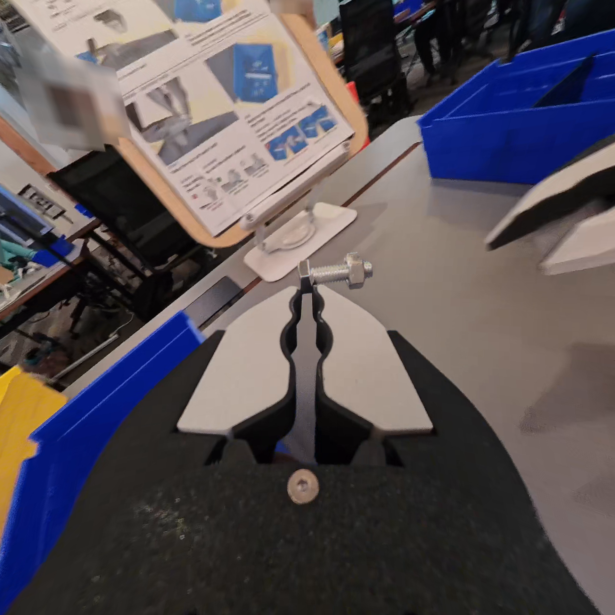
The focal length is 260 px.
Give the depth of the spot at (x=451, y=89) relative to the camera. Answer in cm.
Somewhere near 276.2 centimetres.
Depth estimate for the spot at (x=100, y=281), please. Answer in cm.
Estimated at 225.6 centimetres.
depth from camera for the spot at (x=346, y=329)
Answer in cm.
Depth: 9.6 centimetres.
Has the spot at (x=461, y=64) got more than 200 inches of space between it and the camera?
No
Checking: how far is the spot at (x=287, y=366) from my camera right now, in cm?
The spot at (x=287, y=366) sits about 8.0 centimetres away.
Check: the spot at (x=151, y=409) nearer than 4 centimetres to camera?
No
